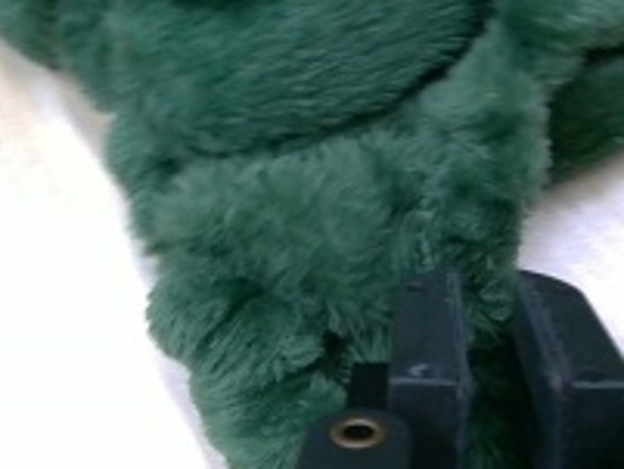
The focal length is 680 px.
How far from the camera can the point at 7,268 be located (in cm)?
14.5

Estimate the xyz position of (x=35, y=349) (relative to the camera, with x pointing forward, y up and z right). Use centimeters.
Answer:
(13.6, -2.2, -5.1)

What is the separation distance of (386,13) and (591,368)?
5.6 cm

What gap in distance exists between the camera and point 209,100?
101 millimetres

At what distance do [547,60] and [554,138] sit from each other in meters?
0.02

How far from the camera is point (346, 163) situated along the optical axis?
9.6cm

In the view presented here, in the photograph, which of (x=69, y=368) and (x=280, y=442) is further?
(x=69, y=368)

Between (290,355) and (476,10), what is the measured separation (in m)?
0.06

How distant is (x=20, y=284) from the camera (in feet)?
0.47

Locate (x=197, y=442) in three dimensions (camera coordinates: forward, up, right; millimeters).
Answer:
(121, -37, -20)

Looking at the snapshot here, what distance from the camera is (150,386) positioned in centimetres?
12.7

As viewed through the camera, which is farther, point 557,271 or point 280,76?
point 557,271

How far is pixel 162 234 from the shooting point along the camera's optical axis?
103 millimetres

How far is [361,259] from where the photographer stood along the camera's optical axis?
0.09 metres

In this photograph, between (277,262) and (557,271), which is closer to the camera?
(277,262)

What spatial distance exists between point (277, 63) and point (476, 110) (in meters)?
0.03

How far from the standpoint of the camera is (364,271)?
94mm

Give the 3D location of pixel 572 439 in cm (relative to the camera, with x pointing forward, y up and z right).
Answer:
(6.7, -2.2, 2.8)

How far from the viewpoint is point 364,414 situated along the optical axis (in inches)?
2.73

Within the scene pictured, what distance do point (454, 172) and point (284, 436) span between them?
43 millimetres

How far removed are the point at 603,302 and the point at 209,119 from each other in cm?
7.3
